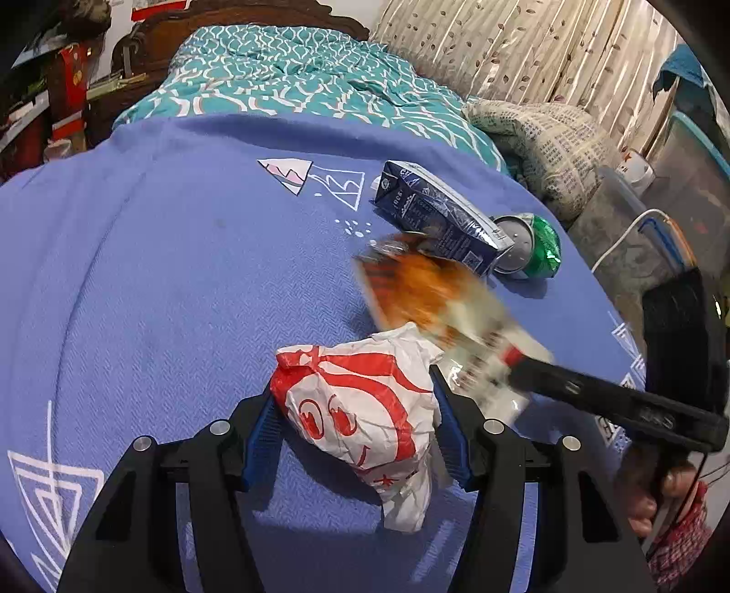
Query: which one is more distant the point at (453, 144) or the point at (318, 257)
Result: point at (453, 144)
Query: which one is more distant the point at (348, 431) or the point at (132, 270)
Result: point at (132, 270)
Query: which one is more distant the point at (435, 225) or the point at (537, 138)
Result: point at (537, 138)
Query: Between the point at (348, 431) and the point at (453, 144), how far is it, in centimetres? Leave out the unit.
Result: 60.4
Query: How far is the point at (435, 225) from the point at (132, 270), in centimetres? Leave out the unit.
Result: 22.2
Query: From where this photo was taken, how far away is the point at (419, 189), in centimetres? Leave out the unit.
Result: 21.2
